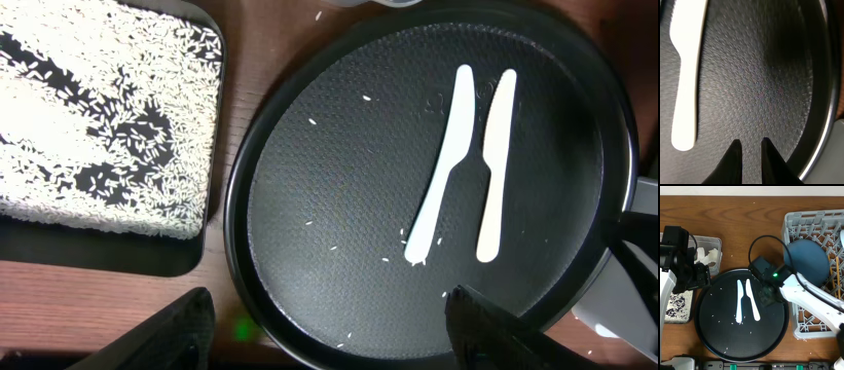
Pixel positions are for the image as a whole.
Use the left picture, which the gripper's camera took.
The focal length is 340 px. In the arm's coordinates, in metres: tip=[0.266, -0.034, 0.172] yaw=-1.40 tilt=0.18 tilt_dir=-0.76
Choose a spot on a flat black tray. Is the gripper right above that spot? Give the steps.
Flat black tray: pixel (104, 114)
Spot straight below the gripper: (296, 151)
Error right in the image ≈ -0.135 m
Error up in the image ≈ 0.030 m
Image right, in the arm's axes = (cos(yaw), sin(yaw)) = (cos(-1.40), sin(-1.40)) = (0.170, -0.985)
Image up, in the arm's axes = (-sin(yaw), cos(yaw)) = (0.985, 0.170)
Move = error right × image right + error up × image up = -0.135 × (0.170, -0.985) + 0.030 × (0.985, 0.170) = (0.007, 0.138) m
New position = tip + move = (0.266, -0.034) + (0.007, 0.138) = (0.273, 0.104) m
Distance to move = √(0.007² + 0.138²) = 0.138 m
Lined up (within 0.02 m)? 0.138 ≥ 0.02, so no
